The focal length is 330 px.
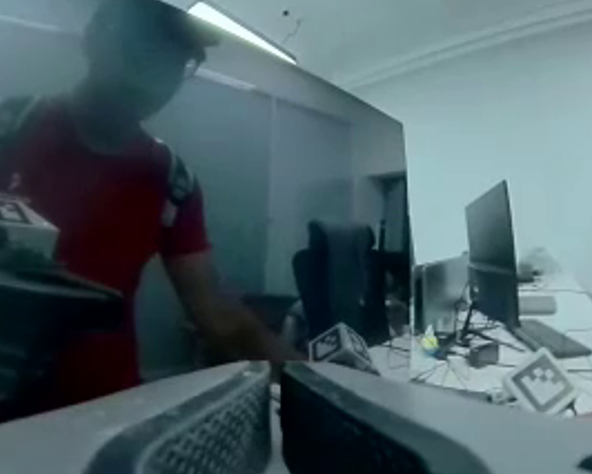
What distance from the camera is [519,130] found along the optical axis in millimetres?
2678

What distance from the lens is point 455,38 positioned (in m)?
2.691

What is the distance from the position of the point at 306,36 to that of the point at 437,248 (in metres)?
2.668

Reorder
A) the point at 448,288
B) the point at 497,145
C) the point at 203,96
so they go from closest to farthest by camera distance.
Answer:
the point at 203,96 < the point at 448,288 < the point at 497,145

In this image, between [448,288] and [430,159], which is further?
[430,159]

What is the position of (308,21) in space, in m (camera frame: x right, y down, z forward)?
(0.160, -2.268, 3.095)

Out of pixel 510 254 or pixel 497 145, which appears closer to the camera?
pixel 510 254

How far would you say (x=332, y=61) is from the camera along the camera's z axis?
380.4 centimetres

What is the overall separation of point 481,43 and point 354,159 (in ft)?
10.829

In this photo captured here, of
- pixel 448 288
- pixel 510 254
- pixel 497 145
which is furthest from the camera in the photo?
pixel 497 145

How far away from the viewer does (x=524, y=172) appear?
267.8 cm

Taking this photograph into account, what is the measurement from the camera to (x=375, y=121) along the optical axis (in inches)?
13.79

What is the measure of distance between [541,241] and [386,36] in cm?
268.6

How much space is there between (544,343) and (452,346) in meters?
0.268

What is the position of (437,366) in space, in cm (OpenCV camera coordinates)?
(36.3, 33.7, 82.7)

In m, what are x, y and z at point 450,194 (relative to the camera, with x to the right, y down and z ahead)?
(1.503, -0.384, 3.104)

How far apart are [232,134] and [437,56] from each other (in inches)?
136.97

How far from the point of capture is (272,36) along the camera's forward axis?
328.9 centimetres

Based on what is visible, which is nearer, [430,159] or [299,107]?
[299,107]

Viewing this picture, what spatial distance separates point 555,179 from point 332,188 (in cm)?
314.0

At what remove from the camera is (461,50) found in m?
2.762

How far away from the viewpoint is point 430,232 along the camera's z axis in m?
3.235

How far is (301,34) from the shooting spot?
329.4 centimetres
